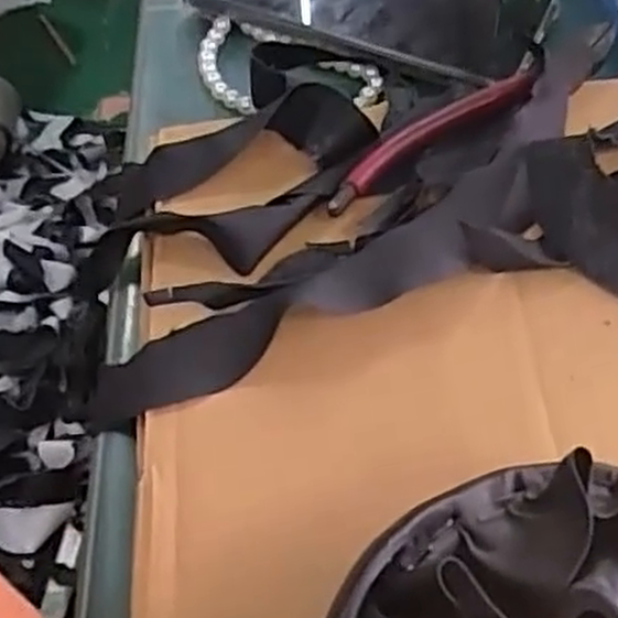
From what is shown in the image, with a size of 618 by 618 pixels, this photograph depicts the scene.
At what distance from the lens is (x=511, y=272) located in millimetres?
304

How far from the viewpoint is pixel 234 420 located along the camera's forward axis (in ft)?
0.953

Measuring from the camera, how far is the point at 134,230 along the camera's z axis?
33.6cm

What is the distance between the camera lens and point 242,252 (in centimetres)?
32.0

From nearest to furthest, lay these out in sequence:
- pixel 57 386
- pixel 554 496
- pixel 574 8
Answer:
1. pixel 554 496
2. pixel 574 8
3. pixel 57 386

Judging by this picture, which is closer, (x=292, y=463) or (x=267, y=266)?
(x=292, y=463)

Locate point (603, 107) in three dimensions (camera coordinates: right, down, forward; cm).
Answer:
(12.3, -8.5, 34.8)

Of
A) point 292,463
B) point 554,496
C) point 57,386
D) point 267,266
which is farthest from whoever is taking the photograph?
point 57,386

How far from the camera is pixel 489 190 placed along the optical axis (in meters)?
0.315

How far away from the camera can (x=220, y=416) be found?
291 mm

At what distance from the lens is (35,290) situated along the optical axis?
114.6 centimetres

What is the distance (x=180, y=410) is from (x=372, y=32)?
0.192m

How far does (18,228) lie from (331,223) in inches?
39.44

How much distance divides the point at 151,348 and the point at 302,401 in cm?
5.8

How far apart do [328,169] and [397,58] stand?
0.078m

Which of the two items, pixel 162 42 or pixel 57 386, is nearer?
pixel 162 42

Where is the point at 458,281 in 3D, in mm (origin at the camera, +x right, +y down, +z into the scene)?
(53, -10, 302)

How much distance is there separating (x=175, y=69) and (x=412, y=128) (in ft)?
0.421

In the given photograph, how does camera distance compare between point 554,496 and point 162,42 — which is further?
point 162,42

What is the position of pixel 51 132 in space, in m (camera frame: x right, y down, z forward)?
(-0.407, -0.285, 1.459)

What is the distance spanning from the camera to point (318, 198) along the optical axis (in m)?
0.324

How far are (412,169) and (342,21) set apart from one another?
10.0 centimetres

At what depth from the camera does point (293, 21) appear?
385 mm
